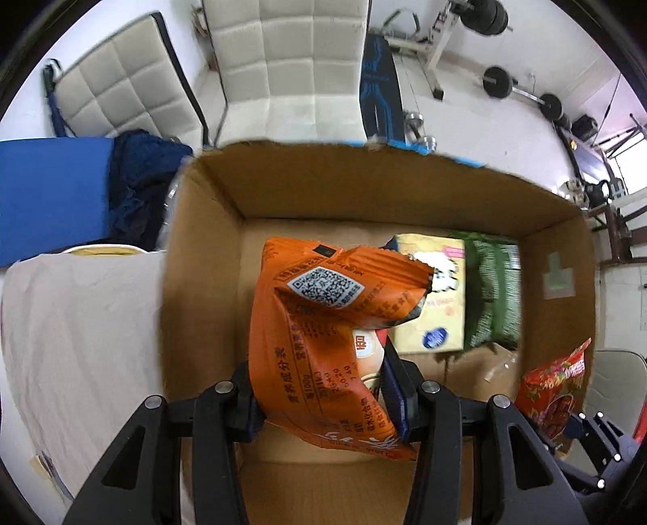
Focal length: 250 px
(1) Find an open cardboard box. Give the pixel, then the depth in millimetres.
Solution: (202, 259), 137 millimeters
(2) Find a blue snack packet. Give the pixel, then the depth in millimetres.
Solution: I don't see a blue snack packet.
